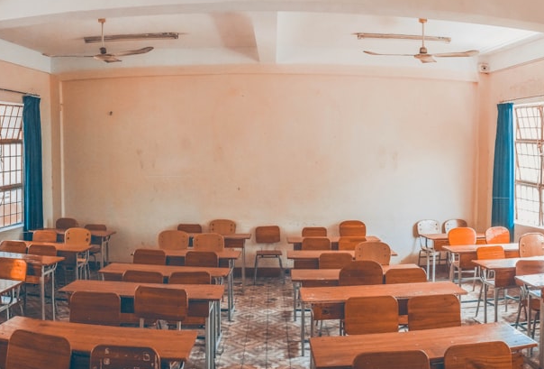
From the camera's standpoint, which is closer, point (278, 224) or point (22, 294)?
point (22, 294)

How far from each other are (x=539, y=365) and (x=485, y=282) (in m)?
1.32

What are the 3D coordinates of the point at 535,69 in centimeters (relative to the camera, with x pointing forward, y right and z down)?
(691, 406, -176)

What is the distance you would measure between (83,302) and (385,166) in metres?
5.79

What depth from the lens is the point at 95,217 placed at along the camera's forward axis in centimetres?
817

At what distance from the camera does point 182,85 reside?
7.90m

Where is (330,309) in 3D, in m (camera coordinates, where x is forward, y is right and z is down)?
(4.00, 0.52, 1.12)

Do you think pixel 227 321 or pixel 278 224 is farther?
pixel 278 224

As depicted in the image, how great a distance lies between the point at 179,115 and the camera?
312 inches

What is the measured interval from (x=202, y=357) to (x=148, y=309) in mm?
1168

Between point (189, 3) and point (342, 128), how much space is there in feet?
15.1

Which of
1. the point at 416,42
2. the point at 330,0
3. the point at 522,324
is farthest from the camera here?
the point at 416,42

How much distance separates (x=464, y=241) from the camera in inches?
274

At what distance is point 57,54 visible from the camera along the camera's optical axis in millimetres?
7927

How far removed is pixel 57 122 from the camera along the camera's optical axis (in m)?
8.14

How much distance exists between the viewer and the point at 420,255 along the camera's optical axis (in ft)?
26.4

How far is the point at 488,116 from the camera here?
8.03m

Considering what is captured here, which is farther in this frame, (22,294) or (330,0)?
(22,294)

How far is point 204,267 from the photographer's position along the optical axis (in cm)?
530

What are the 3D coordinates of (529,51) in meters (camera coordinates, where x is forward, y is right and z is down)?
(6.99, 4.01, -2.06)

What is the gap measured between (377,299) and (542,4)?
335 cm

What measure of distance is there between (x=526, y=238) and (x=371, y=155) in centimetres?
278

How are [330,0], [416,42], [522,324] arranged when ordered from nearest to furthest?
[330,0] → [522,324] → [416,42]
